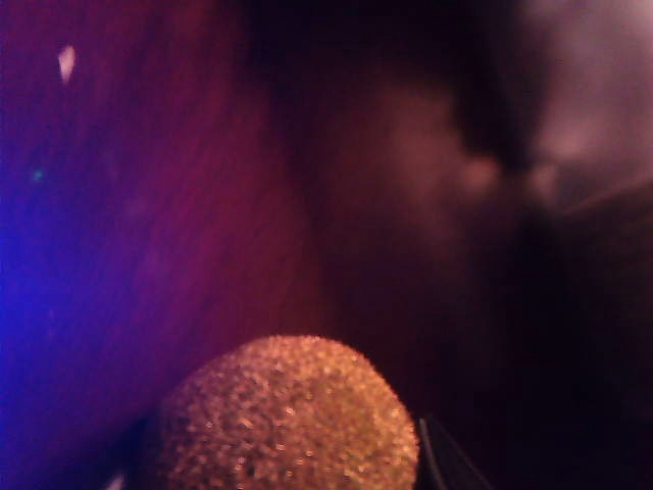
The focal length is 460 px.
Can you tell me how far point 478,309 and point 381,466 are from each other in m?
0.088

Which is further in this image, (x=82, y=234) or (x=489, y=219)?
(x=489, y=219)

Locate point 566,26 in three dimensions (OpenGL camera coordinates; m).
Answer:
(0.070, 0.065, -0.138)

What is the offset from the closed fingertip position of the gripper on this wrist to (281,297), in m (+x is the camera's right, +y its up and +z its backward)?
(-0.007, 0.020, -0.049)

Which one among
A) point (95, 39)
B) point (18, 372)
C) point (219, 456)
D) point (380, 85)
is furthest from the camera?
point (380, 85)

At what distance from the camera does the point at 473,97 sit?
175mm

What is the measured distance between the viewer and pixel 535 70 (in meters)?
0.154

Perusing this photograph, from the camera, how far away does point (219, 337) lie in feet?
0.453

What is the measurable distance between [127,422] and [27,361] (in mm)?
31

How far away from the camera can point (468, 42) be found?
0.179 m

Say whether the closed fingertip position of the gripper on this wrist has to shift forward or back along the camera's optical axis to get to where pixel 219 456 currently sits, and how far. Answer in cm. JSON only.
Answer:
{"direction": "back", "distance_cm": 1.8}

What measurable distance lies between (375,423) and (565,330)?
0.108 meters

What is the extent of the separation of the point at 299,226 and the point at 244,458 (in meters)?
0.084

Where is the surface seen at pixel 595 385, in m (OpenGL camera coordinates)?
(0.091, -0.049, -0.161)

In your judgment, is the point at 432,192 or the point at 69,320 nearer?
the point at 69,320

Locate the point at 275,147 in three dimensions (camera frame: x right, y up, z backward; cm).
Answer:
(-1.9, 3.2, -15.4)

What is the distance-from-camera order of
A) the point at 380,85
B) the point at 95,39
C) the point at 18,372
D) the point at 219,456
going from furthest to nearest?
the point at 380,85 → the point at 95,39 → the point at 18,372 → the point at 219,456

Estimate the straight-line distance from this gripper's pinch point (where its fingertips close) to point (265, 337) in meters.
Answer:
0.048

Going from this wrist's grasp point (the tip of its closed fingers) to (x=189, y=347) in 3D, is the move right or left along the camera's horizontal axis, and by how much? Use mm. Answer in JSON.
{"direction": "left", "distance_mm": 33}

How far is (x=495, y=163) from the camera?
0.562 ft

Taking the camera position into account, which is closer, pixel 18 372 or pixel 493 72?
pixel 18 372

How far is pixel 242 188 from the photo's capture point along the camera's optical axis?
0.487ft

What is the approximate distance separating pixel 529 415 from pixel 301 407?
0.344ft

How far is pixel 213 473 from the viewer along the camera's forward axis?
0.076 meters

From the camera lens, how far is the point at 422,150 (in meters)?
0.166

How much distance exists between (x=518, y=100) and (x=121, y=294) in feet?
0.476

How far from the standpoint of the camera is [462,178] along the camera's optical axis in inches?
6.59
